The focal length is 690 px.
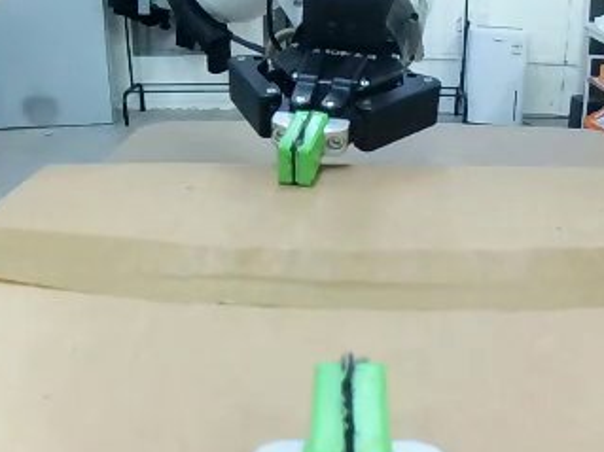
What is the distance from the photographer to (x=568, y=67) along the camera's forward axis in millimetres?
3330

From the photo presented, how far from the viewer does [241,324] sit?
0.203 metres

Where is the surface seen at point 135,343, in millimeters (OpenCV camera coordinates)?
(-48, 34, 193)

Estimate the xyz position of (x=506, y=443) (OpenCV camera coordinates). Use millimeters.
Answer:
(47, 50, 149)

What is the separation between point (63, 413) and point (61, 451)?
14 mm

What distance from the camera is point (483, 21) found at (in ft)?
10.792

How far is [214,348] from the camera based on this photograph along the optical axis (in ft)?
0.623

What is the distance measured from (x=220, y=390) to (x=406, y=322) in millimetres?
62

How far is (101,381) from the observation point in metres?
0.174

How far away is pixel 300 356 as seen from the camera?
18.7cm

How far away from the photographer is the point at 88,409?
163mm

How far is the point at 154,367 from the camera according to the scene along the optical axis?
7.12 inches

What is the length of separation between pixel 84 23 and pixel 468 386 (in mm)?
3618

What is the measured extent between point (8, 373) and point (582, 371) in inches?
6.18

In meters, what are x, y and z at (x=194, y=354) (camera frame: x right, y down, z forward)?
(-0.030, 0.036, 0.187)

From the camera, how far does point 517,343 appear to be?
19.0 cm
